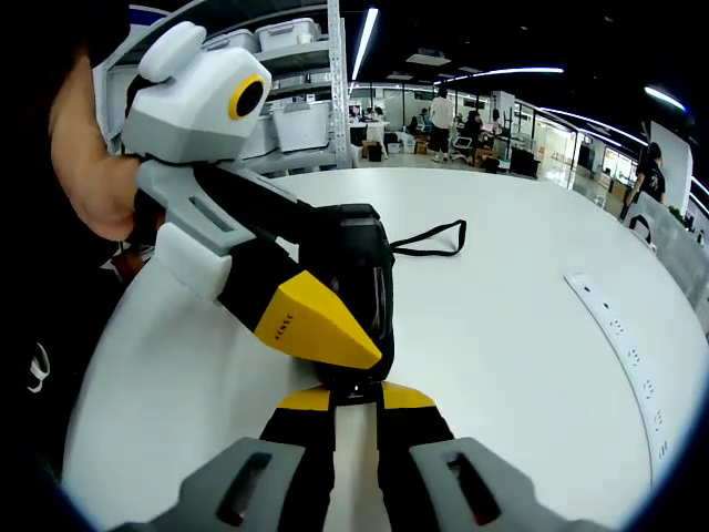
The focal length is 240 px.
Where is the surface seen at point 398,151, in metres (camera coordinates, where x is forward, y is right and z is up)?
(4.221, 0.801, 2.467)

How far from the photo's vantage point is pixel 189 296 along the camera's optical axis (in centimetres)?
19.3

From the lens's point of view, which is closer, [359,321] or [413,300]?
[359,321]

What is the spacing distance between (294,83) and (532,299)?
95.54 inches

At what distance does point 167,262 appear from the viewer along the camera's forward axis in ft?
0.209

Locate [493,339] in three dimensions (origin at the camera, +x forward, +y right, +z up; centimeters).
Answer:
(14.5, 9.8, -4.8)

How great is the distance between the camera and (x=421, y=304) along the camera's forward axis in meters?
0.178

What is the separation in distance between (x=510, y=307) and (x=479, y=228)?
143 millimetres

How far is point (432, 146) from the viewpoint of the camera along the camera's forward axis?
4099 millimetres

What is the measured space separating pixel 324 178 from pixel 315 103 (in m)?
0.819

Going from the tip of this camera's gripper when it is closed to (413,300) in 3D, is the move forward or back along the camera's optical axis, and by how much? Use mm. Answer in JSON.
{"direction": "forward", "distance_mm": 56}

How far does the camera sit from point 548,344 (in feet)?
0.434

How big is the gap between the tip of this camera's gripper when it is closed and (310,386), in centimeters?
3.4

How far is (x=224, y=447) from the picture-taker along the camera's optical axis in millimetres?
90

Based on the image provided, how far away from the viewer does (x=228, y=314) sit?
175mm

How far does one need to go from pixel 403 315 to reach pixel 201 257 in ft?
0.463

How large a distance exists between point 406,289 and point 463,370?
84 mm

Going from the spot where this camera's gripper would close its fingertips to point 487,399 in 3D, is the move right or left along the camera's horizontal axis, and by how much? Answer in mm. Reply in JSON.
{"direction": "right", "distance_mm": 74}

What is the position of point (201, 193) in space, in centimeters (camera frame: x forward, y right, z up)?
(8.2, -6.9, 3.5)

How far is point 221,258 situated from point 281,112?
1277 millimetres

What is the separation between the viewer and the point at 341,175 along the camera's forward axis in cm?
48.7

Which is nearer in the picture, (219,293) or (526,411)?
(219,293)

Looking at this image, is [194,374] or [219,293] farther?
[194,374]

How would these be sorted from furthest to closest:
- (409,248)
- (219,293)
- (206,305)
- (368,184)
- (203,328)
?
(368,184)
(409,248)
(206,305)
(203,328)
(219,293)

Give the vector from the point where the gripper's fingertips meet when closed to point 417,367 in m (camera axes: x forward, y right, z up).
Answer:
(0.010, 0.033, 0.003)

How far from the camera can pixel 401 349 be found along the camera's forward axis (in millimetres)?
147

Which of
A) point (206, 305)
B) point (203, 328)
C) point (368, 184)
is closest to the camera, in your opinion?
point (203, 328)
